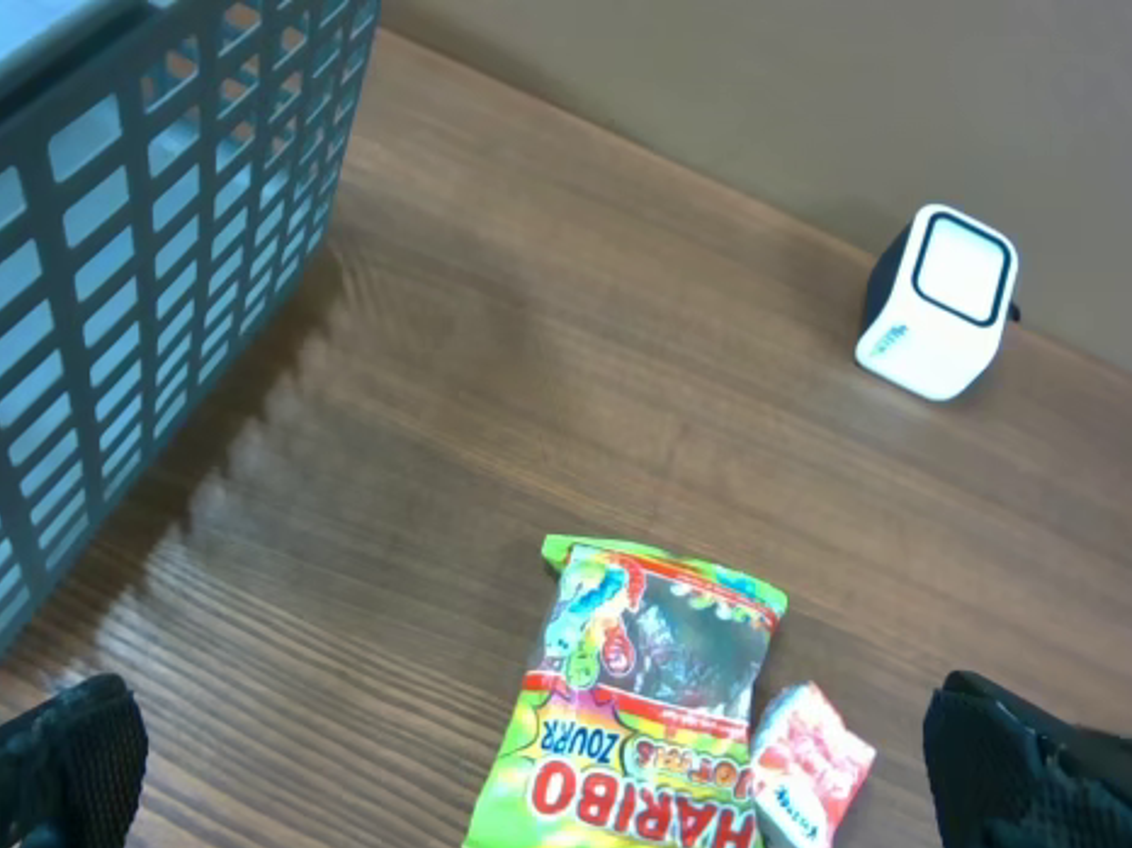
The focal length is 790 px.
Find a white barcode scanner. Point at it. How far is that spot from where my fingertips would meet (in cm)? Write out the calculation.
Where the fingertips would meet: at (531, 718), depth: about 9.5 cm
White barcode scanner: at (943, 275), depth: about 58.2 cm
Ahead = object depth - fingertip depth = 58.2 - 9.5 = 48.7 cm
Right of the fingertips: about 30.1 cm
Down from the fingertips: about -15.5 cm
Distance = sqrt(ahead^2 + right^2 + down^2) = sqrt(48.7^2 + 30.1^2 + (-15.5)^2) = 59.3 cm
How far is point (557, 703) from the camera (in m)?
0.362
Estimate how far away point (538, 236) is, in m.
0.587
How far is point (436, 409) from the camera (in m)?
0.475
